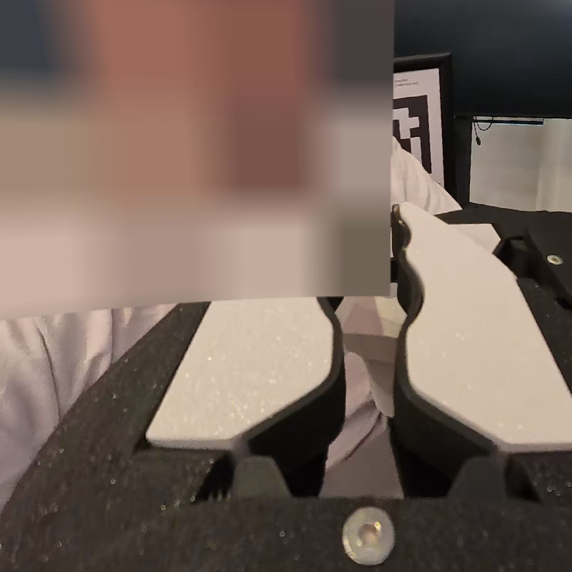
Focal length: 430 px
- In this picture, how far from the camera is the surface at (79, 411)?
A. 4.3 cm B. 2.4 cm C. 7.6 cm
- C.
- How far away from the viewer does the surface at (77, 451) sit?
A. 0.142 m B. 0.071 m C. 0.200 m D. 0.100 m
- B.
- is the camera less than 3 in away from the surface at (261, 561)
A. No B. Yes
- B.
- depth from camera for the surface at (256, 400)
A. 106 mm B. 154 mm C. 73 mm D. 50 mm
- C.
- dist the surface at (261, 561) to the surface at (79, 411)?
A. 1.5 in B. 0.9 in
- A.
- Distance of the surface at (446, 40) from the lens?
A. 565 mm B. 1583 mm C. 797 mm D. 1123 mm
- B.
